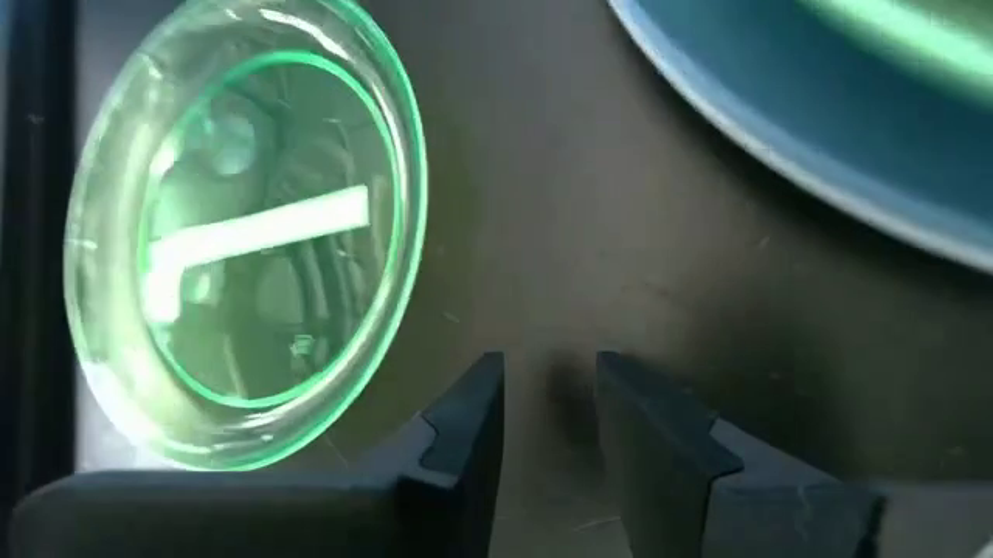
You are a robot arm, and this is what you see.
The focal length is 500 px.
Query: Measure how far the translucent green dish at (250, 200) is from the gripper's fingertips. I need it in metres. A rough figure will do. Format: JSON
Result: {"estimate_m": 0.10}
